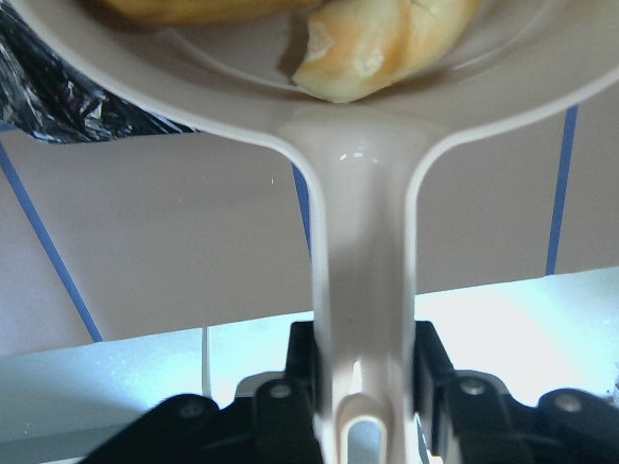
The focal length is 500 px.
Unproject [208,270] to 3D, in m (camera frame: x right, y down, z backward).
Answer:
(-0.100, 0.038, -0.497)

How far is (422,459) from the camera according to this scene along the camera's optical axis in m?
0.17

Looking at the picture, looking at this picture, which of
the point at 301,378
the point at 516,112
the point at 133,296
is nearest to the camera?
the point at 301,378

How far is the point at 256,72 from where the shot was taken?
0.19m

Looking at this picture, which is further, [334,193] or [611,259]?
[611,259]

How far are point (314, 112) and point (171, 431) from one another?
10.7cm

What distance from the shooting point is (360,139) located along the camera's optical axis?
14.6 cm

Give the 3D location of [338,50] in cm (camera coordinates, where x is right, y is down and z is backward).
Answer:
(1.0, -6.2, -17.0)

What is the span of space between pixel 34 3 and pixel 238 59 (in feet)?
0.23

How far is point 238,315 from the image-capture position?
53.0 cm

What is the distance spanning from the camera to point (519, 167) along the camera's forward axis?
17.81 inches

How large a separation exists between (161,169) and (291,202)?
116 millimetres

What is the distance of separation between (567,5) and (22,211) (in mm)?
442

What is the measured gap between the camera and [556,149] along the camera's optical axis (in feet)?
1.46

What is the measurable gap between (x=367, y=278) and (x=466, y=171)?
13.41 inches

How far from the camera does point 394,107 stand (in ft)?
0.56

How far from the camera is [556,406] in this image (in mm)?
103

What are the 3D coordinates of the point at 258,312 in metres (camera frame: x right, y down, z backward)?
(-0.054, 0.086, -0.530)

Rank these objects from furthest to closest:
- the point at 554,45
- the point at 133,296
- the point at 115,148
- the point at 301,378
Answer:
the point at 133,296 → the point at 115,148 → the point at 554,45 → the point at 301,378

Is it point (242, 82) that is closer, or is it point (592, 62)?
point (592, 62)

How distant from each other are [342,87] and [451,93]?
4.0 centimetres

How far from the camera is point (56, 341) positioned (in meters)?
0.53

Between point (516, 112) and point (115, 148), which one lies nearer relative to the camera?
point (516, 112)
